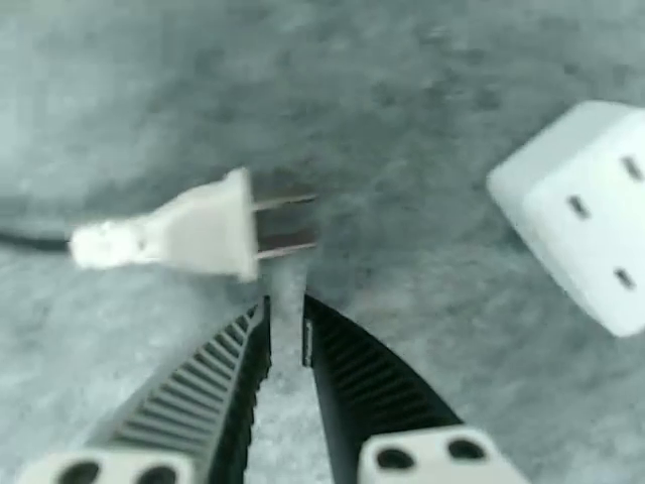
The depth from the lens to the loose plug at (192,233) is 8.5 cm.
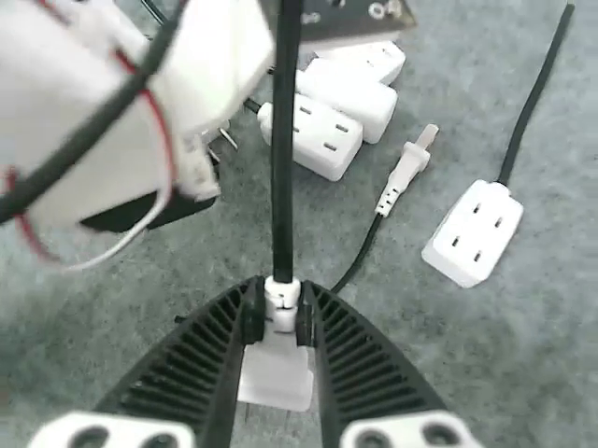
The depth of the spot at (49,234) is 22.6 cm.
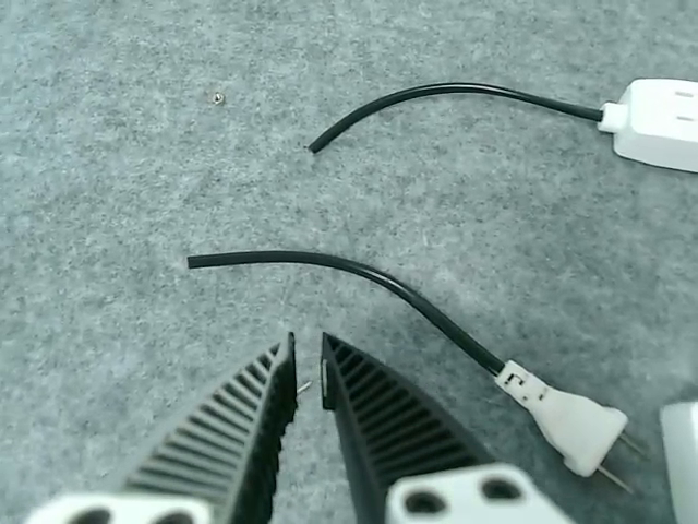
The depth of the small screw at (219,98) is 19.1 cm.
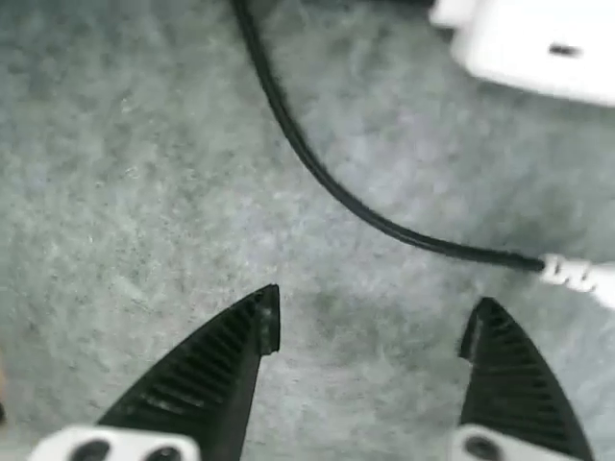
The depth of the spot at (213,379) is 9.2 cm.
